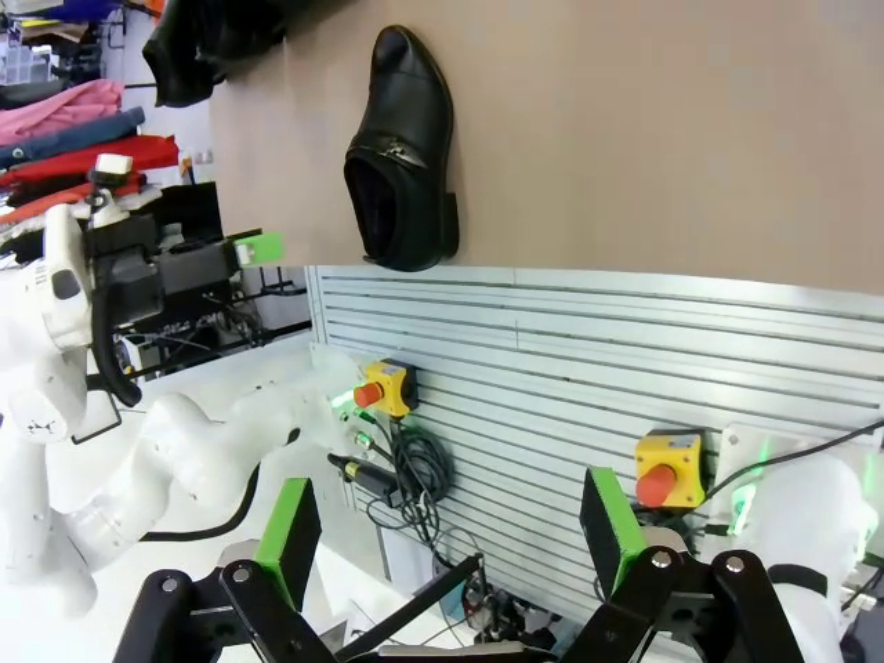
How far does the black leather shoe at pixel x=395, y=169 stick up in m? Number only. 0.092
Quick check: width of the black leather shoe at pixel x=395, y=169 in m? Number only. 0.101
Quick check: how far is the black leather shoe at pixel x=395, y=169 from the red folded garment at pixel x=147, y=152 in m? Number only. 1.688
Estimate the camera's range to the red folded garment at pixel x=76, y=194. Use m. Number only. 1.445
